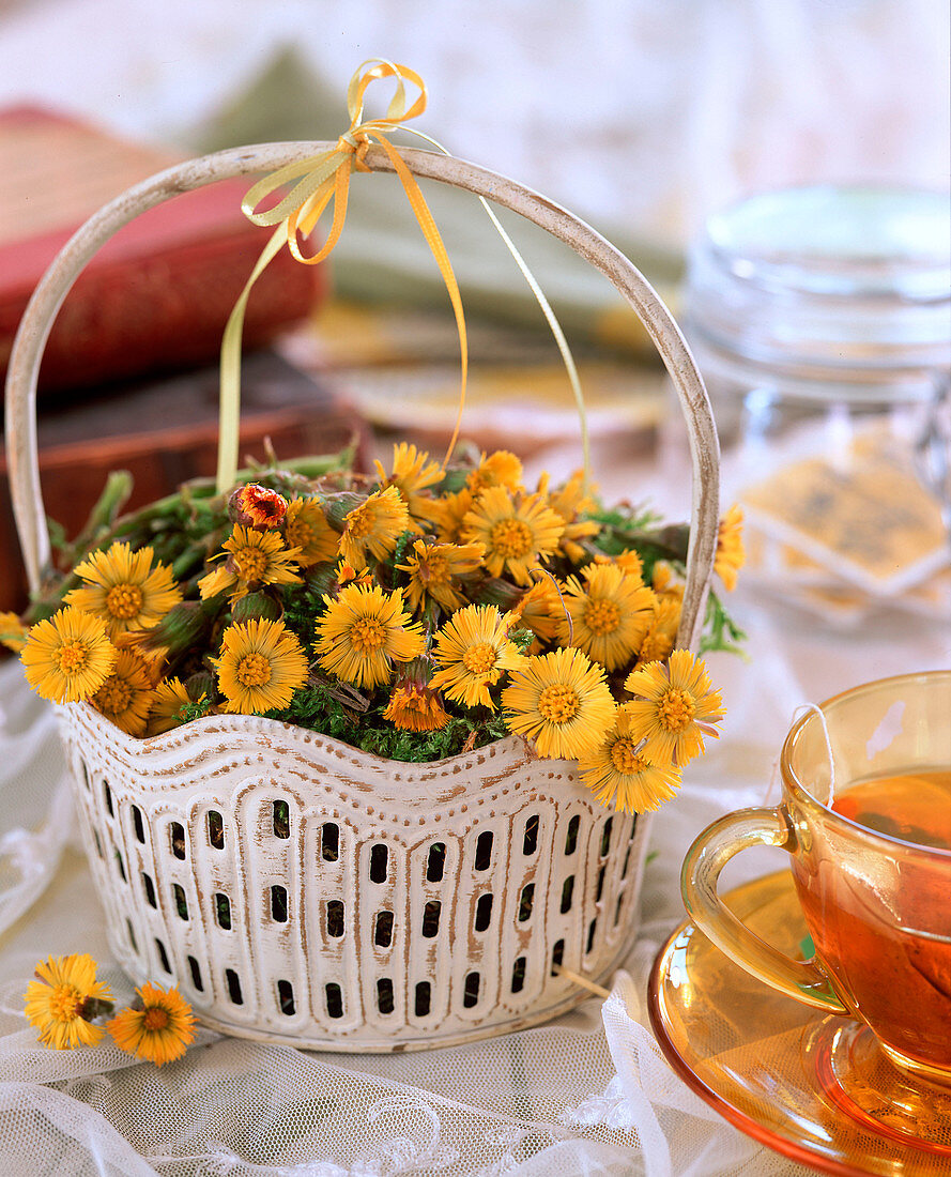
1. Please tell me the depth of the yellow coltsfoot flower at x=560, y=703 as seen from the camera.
18.7 in
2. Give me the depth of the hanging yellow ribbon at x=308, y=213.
20.2 in
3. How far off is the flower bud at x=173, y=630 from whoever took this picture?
19.9 in
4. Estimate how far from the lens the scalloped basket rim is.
18.8 in
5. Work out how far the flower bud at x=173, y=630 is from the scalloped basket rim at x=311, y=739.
2.2 in
